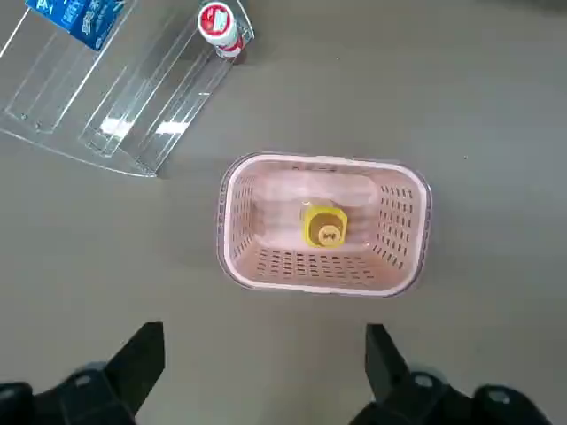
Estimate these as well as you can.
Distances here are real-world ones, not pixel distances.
Query: What is the distance between the spot at pixel (480, 217) and the spot at pixel (156, 147), measured point to point?
Result: about 63.5 centimeters
Query: What is the distance between the spot at pixel (63, 407) and the spot at pixel (362, 73), measured point to point?
Result: about 65.5 centimeters
Query: What is the distance between the spot at pixel (31, 270) and the spot at pixel (449, 267), measured point to point?
Result: about 83.1 centimeters
Query: From the camera, how far is the spot at pixel (362, 73)?
Result: about 62.6 centimeters
Query: So how far away from us is the spot at pixel (156, 147) in this picture?
Result: about 64.1 centimeters
Query: please estimate depth for the spot at pixel (31, 270)
Result: about 67.7 centimeters
Query: Along the viewing direction, how far away is the spot at pixel (480, 217)?
Result: about 66.4 centimeters
Query: What's the camera depth reading for the spot at pixel (63, 407)?
Result: about 8.6 centimeters
